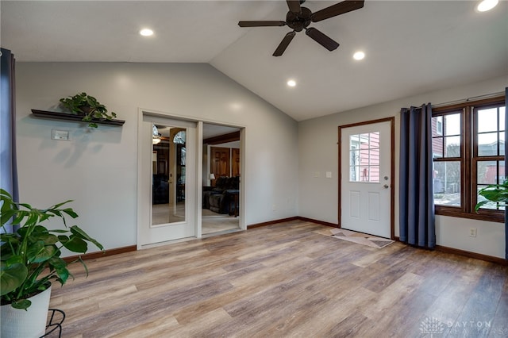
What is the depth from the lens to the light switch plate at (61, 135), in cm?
287.1
